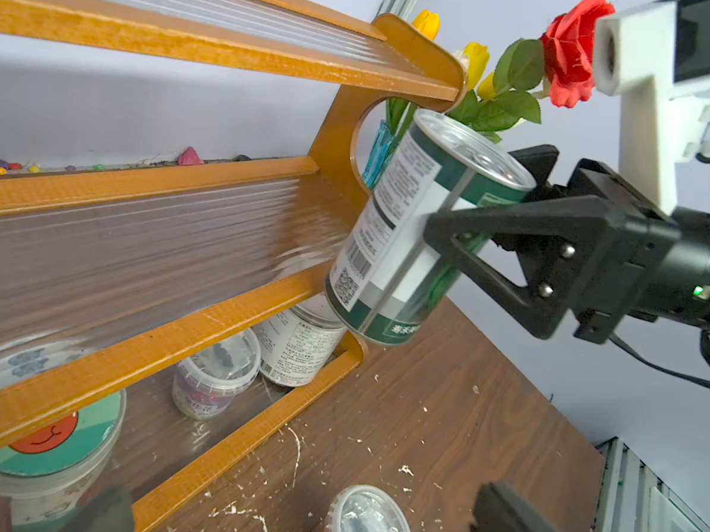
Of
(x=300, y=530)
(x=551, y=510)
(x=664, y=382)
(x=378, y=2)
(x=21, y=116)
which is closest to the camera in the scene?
(x=300, y=530)

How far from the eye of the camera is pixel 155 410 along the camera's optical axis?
32.3cm

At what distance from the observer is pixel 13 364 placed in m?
0.159

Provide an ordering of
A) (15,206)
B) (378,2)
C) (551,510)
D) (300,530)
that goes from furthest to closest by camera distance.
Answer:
(378,2), (551,510), (300,530), (15,206)

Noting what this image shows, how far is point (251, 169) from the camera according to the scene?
370mm

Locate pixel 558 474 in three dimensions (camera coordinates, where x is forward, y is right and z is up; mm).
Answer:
(567, 264, -260)

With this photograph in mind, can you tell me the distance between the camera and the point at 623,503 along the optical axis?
23.48 inches

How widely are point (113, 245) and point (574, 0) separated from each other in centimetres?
68.3

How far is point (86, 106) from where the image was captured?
459 millimetres

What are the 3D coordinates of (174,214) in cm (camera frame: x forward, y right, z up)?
(27.9, -13.3, 3.5)

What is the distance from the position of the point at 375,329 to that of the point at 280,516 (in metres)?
0.189

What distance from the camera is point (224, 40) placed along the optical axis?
0.149m

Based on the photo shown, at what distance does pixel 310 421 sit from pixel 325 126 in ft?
0.935

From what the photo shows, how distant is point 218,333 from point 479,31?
66.6 centimetres

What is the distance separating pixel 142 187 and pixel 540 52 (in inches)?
14.43

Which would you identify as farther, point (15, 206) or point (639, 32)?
point (15, 206)

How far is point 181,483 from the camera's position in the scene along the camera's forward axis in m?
0.281

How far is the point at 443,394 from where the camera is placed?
0.550m

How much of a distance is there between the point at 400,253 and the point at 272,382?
0.754 feet

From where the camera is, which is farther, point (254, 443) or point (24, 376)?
point (254, 443)

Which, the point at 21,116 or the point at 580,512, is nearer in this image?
the point at 21,116

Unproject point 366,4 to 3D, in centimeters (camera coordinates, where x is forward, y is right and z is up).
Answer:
(70.9, 1.5, 42.0)

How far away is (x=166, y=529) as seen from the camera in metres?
0.275
